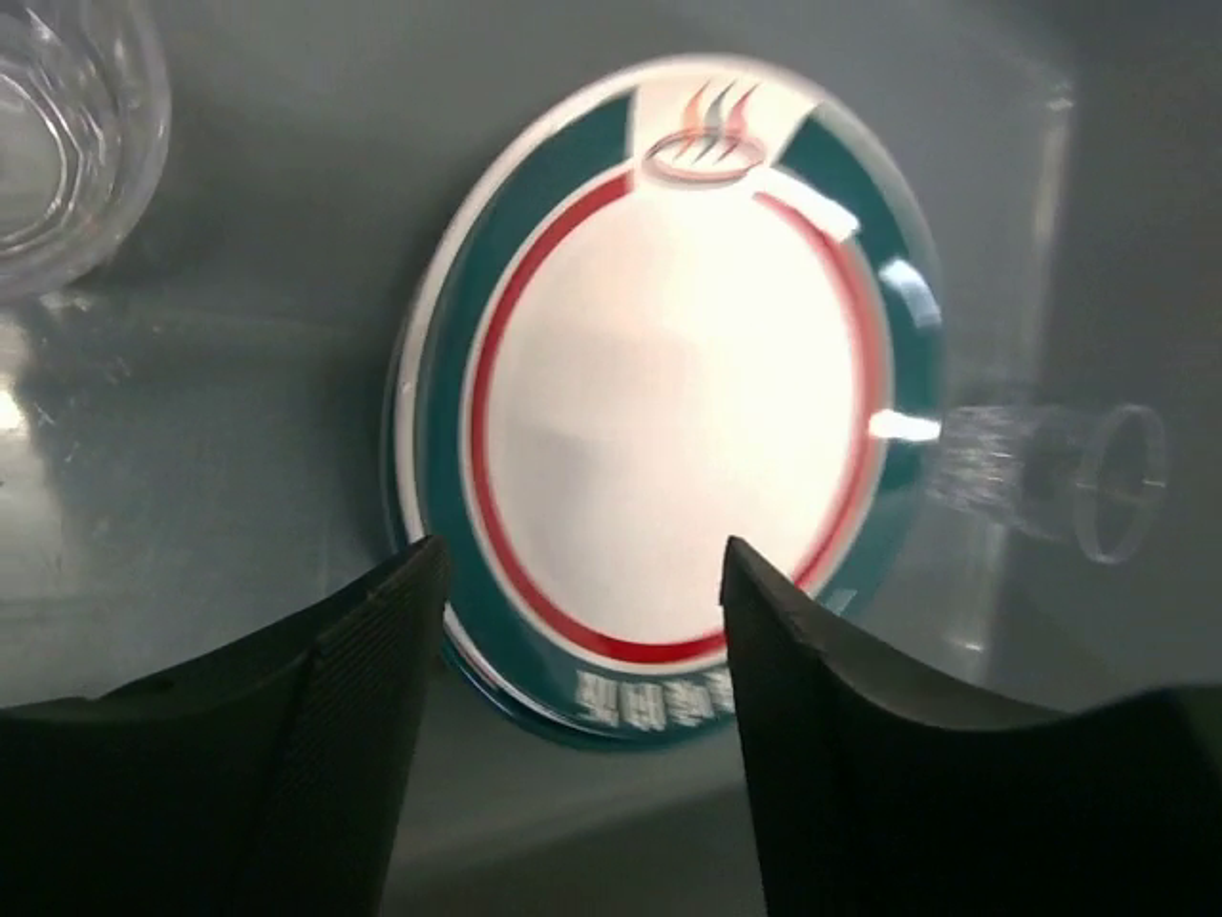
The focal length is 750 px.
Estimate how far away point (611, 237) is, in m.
0.208
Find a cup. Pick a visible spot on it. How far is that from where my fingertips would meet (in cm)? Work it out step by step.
Where the fingertips would meet: at (580, 549), depth ≈ 14.9 cm
Cup: at (1054, 472), depth ≈ 35.6 cm
Ahead = object depth − fingertip depth = 35.6 − 14.9 = 20.7 cm
Right of the fingertips ≈ 21.8 cm
Down from the fingertips ≈ -1.3 cm
Straight-line distance = √(ahead² + right² + down²) = √(20.7² + 21.8² + (-1.3)²) = 30.1 cm
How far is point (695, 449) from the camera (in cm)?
24.4
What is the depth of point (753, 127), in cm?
21.4
